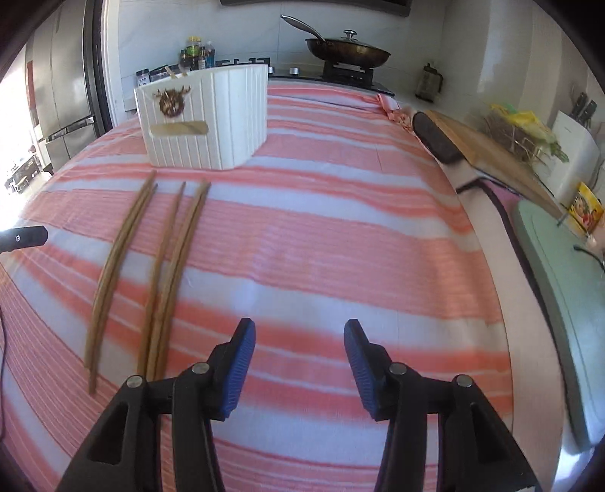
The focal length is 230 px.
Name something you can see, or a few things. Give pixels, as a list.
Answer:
- lidded wok [348, 47]
- wooden cutting board [495, 151]

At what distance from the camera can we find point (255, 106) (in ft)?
0.798

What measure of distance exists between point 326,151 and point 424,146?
228 mm

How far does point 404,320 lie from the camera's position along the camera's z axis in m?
0.149

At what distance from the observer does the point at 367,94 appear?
485 millimetres

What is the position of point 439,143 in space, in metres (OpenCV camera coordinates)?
(0.233, -0.195, 0.295)

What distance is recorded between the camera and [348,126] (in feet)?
1.312

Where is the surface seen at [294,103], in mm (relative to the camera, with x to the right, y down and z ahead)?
(-11, -400, 491)

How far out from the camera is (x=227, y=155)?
24.6cm

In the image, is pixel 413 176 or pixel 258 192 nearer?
pixel 258 192

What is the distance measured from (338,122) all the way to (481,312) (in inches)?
16.98

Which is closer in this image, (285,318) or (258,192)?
(285,318)

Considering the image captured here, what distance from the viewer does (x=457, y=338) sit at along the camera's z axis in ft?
0.442

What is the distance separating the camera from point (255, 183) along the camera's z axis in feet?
0.793

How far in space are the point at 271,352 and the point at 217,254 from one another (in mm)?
89

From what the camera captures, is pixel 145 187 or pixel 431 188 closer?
pixel 145 187

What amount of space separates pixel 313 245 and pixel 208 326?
0.336 ft

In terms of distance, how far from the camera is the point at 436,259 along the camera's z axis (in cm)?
18.5
